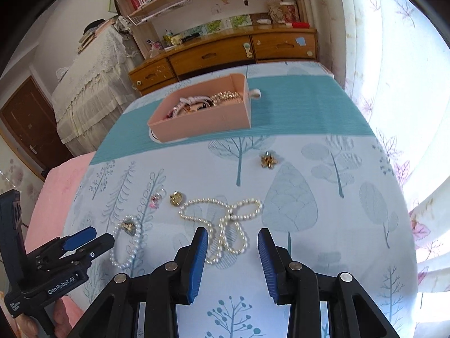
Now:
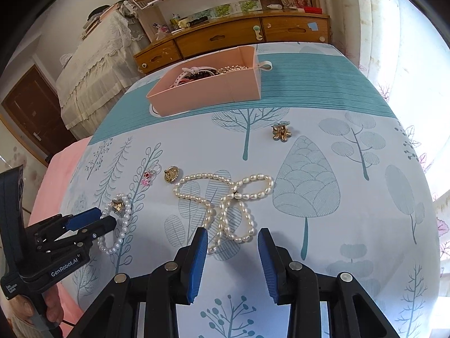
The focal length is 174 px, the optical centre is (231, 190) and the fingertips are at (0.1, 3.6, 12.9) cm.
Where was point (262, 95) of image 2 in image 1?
[252, 123]
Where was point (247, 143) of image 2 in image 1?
[240, 171]
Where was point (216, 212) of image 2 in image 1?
[216, 230]
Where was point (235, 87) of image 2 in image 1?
[228, 118]
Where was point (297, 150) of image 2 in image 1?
[282, 176]
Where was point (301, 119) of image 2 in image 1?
[286, 147]
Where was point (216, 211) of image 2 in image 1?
[216, 230]
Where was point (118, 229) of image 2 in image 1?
[130, 246]
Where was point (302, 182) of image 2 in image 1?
[286, 203]
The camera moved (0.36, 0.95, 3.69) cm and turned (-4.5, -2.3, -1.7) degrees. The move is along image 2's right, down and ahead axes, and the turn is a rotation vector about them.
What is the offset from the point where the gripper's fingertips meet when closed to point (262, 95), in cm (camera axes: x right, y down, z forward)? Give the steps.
Match in image 1: (252, 123)
Lens distortion: too large to triangulate
Depth by eye ≈ 23.0 cm
Right of the camera ≈ 4.6 cm
Down from the camera ≈ -14.4 cm
From the fingertips = (right, down, depth) − fingertips = (4.6, -14.4, 23.0) − (0.1, 3.6, 12.9) = (4.5, -18.0, 10.1) cm
Would closing now pinch that exact spot? no
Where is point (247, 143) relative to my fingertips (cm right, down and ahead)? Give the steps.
Match in image 1: (240, 171)
Lens distortion: too large to triangulate
Depth by eye ≈ 18.8 cm
Right of the camera = (x − centre x) × depth / focal length = (247 − 231) × 18.8 / 174 = 1.7 cm
Down from the camera = (y − centre y) × depth / focal length = (143 − 190) × 18.8 / 174 = -5.1 cm
From the fingertips = (right, down, depth) − fingertips = (1.7, -5.1, 18.8) − (0.1, 3.6, 12.9) = (1.6, -8.7, 5.9) cm
Would closing now pinch that exact spot? no
